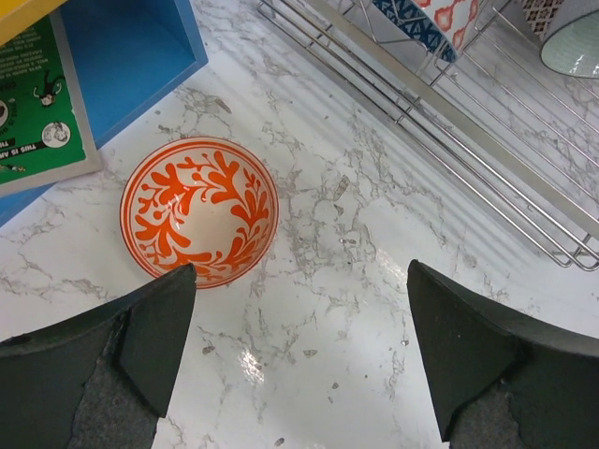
distance from the surface at [60, 141] to the surface at [109, 107]: 5.5 cm.
further back: the surface at [109, 107] or the surface at [145, 207]: The surface at [109, 107].
distance from camera to the surface at [183, 254]: 29.7 cm.
